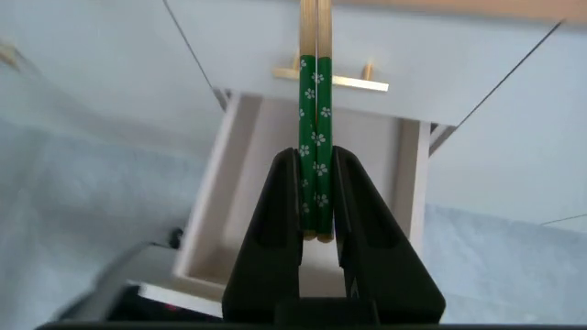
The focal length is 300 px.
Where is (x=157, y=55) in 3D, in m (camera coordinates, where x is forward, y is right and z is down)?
(0.429, -0.194, -0.157)

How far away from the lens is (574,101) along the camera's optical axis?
341 millimetres

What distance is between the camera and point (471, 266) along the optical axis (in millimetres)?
898

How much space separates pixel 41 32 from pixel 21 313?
39.35 inches

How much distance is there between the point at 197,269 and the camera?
50.6 cm

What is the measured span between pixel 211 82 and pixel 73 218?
906 millimetres

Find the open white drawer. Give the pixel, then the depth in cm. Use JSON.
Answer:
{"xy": [258, 147], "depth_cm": 66.2}

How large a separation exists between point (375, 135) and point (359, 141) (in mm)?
39

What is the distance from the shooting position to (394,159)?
2.084 feet

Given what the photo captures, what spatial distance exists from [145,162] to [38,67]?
0.556 metres

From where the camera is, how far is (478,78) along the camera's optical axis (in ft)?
1.106

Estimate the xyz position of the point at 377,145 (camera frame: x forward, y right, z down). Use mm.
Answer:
(648, 184, -41)

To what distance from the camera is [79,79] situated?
1.849 ft

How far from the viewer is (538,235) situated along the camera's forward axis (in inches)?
35.58

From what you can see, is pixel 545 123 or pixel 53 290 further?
pixel 53 290

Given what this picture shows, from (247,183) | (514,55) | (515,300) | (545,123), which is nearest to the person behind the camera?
(514,55)

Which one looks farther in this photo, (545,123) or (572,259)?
(572,259)

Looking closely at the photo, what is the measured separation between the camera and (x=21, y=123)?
966mm
